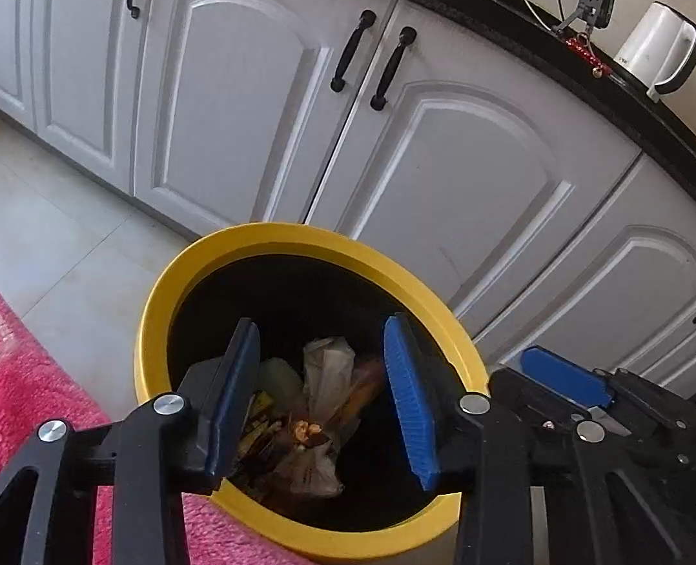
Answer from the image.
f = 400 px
### I want to know how far the spot at pixel <634, 293> is from the spot at pixel <416, 318>. Answer in inches.
The 3D distance between the spot at pixel <634, 293> and the spot at pixel <416, 318> comes to 19.2 inches.

### I want to know how far the spot at pixel <102, 115> is from the spot at pixel <49, 381>. Answer in inches.
The 3D distance between the spot at pixel <102, 115> and the spot at pixel <49, 381> comes to 30.2 inches.

### I want to know how far the spot at pixel <297, 128> is from the spot at pixel <541, 206>. Answer in inches.
The 3D distance between the spot at pixel <297, 128> and the spot at pixel <541, 206> comes to 15.5 inches.

